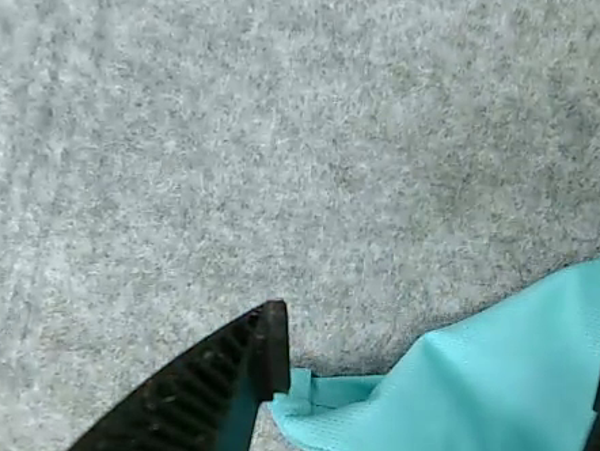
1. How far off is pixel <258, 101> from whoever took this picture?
approximately 7.3 inches
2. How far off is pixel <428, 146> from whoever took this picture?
approximately 7.4 inches
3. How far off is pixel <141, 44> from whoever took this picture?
approximately 7.1 inches
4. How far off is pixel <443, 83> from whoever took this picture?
approximately 7.2 inches
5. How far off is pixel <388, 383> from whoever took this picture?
approximately 7.5 inches
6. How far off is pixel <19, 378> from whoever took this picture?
approximately 8.0 inches
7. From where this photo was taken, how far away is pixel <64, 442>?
approximately 8.2 inches
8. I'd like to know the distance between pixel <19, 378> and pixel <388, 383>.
approximately 4.7 inches
